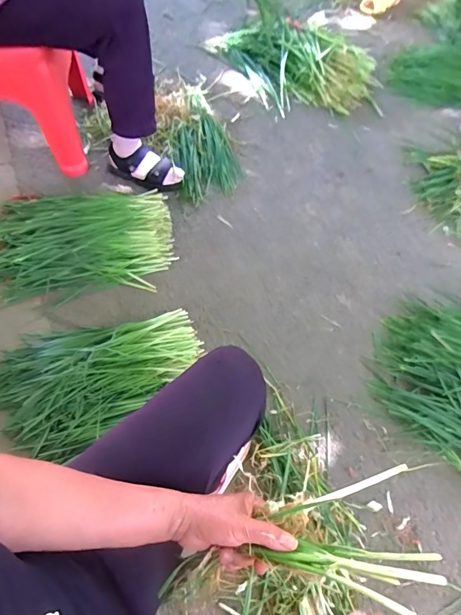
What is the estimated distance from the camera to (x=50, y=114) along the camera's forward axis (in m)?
1.18

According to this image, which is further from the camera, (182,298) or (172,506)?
(182,298)

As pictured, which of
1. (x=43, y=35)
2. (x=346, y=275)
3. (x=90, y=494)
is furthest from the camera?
(x=346, y=275)

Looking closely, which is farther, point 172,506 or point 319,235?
point 319,235

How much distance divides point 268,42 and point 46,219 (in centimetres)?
112.2

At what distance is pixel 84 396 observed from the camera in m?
0.78

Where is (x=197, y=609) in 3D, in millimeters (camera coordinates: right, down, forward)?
(-61, 566, 638)

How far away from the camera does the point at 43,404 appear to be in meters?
0.78

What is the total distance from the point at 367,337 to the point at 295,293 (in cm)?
21.3

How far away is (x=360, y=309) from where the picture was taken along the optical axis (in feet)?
3.61

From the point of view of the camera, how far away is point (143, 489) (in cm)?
36.3

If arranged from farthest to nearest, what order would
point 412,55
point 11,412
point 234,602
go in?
point 412,55 → point 11,412 → point 234,602

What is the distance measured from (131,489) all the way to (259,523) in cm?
12.9

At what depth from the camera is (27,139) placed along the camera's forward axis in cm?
135.7

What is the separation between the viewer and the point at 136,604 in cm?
35.7

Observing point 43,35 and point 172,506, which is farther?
point 43,35

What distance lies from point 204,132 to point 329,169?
0.41 m

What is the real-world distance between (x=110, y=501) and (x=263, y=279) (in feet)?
2.69

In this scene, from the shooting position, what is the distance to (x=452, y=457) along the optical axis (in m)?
0.88

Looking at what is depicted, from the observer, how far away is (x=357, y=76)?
1689mm

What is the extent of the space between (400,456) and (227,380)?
2.000ft

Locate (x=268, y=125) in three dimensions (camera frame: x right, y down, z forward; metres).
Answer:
(0.113, -0.590, 1.512)

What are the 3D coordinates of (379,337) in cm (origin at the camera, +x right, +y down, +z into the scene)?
(37.3, 9.3, 105.0)
